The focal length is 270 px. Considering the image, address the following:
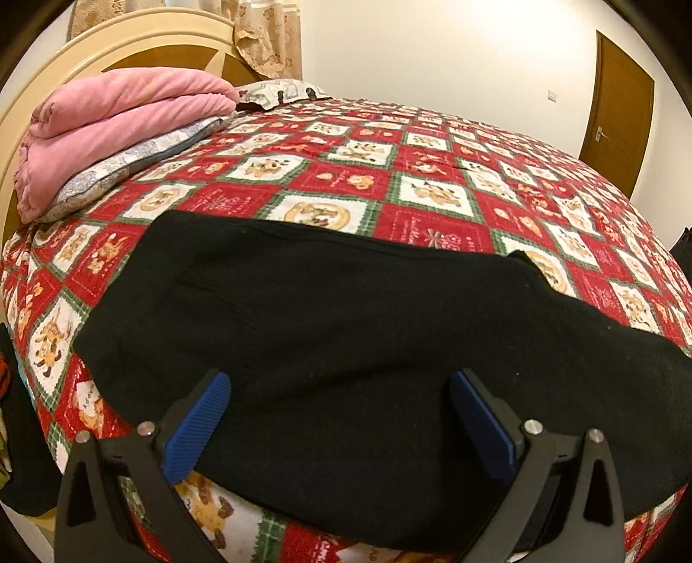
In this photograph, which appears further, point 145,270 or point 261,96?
point 261,96

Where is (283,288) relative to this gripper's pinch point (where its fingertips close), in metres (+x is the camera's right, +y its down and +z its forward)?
(-0.027, -0.038, 0.001)

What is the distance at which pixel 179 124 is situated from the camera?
39.4cm

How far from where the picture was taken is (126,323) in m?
0.111

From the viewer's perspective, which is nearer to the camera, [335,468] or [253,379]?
[335,468]

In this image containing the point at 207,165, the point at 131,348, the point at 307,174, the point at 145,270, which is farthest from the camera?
the point at 207,165

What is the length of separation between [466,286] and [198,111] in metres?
0.619

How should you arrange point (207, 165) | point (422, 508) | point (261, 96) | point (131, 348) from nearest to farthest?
point (422, 508) < point (131, 348) < point (207, 165) < point (261, 96)

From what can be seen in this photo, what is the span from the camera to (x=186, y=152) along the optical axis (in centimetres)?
40.7

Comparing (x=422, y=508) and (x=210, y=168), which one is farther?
(x=210, y=168)

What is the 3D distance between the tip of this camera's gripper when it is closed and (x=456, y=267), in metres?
0.082

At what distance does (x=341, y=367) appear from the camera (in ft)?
0.340

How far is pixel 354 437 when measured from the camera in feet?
0.293

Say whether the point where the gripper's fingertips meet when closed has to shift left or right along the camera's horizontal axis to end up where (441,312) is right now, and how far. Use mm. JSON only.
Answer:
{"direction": "right", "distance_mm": 49}

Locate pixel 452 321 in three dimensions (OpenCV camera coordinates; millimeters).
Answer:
(53, 12, 114)

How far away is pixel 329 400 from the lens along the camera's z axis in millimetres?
99

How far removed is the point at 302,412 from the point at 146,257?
136mm

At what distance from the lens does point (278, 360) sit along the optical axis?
107 mm

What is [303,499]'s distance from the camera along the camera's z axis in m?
0.071

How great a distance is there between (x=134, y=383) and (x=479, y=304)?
0.175 metres

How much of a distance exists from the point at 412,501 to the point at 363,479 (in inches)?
0.80

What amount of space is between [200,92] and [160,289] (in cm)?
57.7

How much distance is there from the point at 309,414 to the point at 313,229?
10.5cm

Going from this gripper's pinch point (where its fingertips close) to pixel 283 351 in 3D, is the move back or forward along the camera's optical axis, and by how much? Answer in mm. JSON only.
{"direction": "back", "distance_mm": 22}

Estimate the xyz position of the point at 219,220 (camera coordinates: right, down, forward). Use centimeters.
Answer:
(-7.7, -4.9, 15.6)

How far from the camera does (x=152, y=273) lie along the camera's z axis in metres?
0.132

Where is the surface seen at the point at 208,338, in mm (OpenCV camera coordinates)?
(-60, 20, 112)
